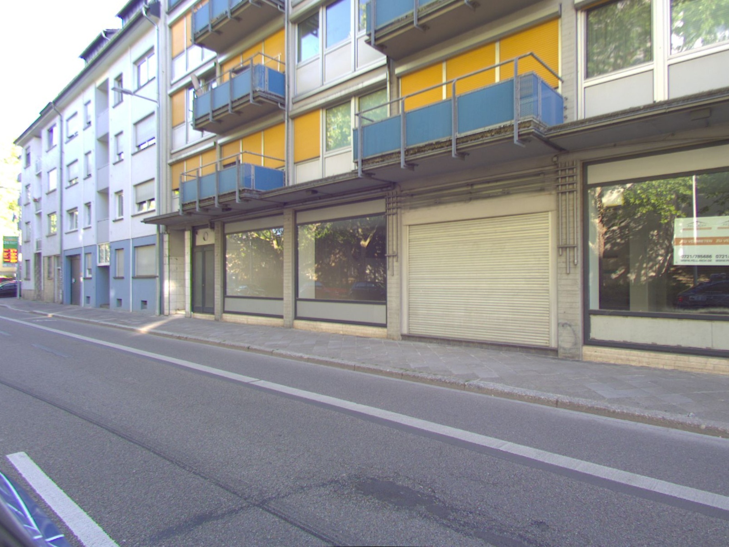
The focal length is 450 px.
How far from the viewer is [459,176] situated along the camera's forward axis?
933 cm

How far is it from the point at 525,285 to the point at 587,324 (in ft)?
4.25

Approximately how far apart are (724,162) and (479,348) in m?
4.96

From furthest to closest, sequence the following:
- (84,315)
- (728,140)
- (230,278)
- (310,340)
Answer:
(84,315) → (230,278) → (310,340) → (728,140)

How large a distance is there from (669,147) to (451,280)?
442cm

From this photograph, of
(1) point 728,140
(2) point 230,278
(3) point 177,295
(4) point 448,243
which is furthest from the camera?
(3) point 177,295

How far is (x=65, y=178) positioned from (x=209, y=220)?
19.1 m

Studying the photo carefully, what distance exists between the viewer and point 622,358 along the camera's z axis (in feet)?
23.9

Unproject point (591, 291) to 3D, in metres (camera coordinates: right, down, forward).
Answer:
(3.90, 0.31, 7.70)

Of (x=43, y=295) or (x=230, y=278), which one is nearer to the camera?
(x=230, y=278)

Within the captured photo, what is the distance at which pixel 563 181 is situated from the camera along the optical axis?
25.7 ft

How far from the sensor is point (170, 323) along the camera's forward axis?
16.3 metres

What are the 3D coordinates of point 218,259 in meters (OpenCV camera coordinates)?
(-5.04, -0.48, 15.96)

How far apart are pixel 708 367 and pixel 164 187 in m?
18.8

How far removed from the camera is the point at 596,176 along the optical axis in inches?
299

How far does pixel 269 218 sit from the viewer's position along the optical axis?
14095 mm

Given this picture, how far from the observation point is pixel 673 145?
6.86 meters

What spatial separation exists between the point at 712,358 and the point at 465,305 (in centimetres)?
417

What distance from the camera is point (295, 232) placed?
13.2m

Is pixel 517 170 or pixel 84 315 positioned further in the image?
pixel 84 315

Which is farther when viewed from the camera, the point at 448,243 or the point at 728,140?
the point at 448,243

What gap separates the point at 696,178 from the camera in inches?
276

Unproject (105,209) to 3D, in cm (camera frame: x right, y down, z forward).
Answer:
(-1423, -341, 2547)
